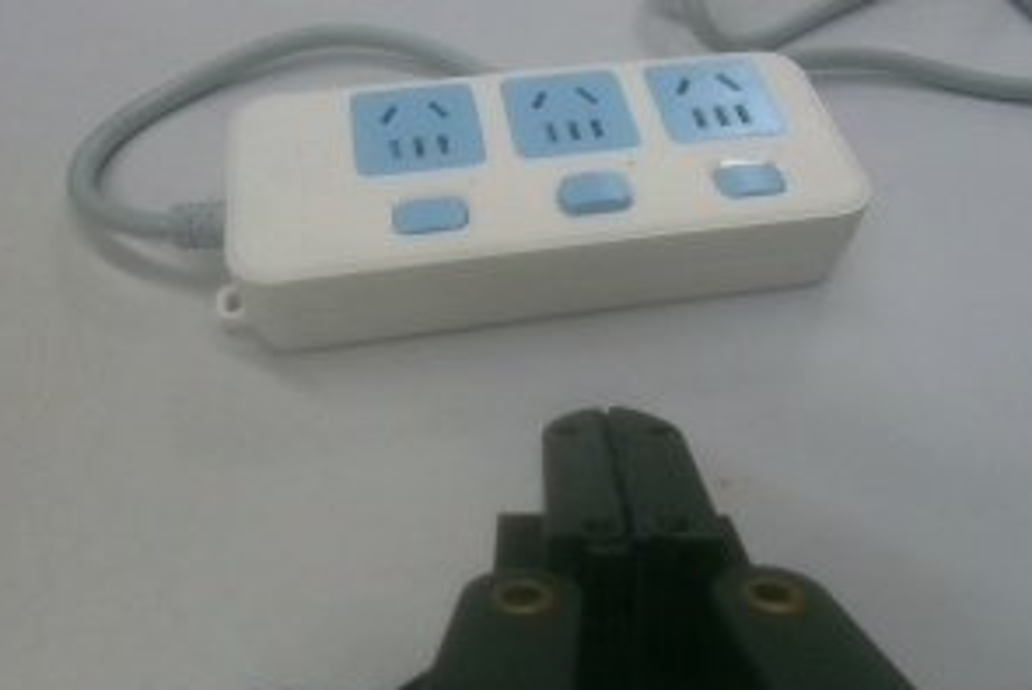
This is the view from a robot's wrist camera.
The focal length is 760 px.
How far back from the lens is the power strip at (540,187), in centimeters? 19.6 cm.
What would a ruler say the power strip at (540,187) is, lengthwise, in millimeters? 165 mm.
